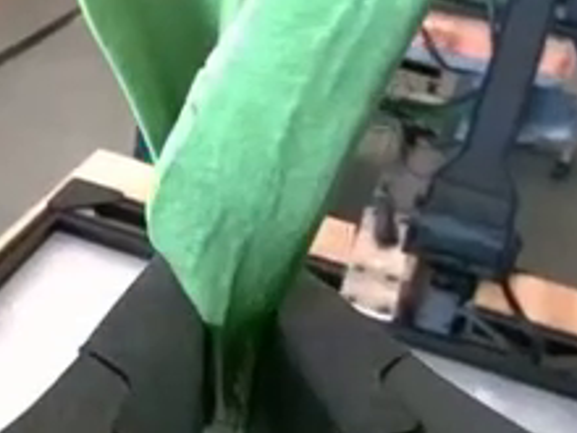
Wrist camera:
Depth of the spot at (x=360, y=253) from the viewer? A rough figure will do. 87 cm, roughly.
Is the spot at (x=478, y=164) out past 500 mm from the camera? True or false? True
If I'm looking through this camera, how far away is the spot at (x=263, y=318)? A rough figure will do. Estimated at 9 cm.
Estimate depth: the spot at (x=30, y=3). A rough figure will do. I'd estimate 388 cm.
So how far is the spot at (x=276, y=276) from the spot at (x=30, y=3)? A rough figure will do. I get 412 cm.
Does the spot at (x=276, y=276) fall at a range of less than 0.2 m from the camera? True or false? True
